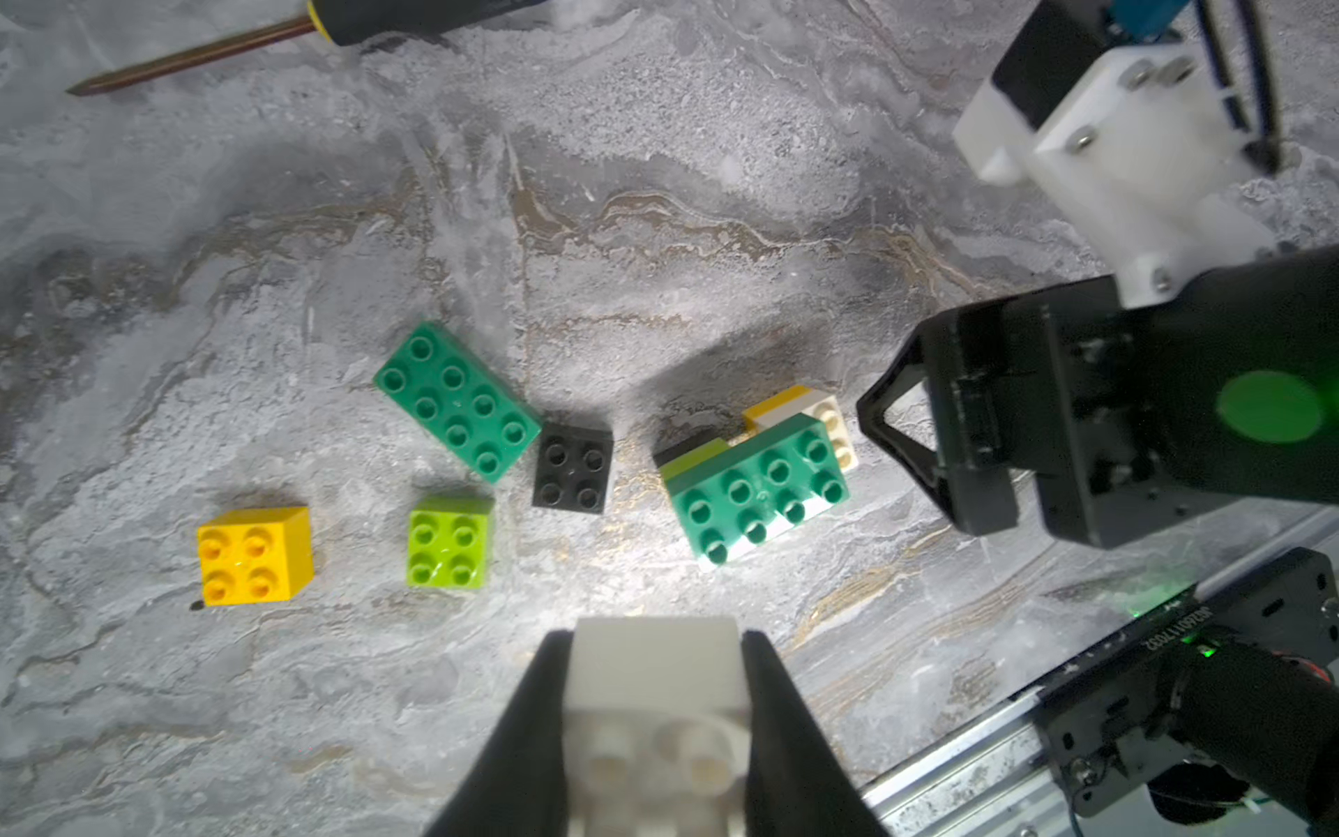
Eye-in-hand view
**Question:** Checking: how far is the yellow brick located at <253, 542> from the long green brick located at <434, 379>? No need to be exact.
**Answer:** approx 10cm

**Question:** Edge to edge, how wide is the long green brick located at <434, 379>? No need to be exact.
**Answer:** 3cm wide.

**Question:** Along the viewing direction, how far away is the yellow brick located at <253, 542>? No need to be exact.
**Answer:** Roughly 19cm from the viewpoint.

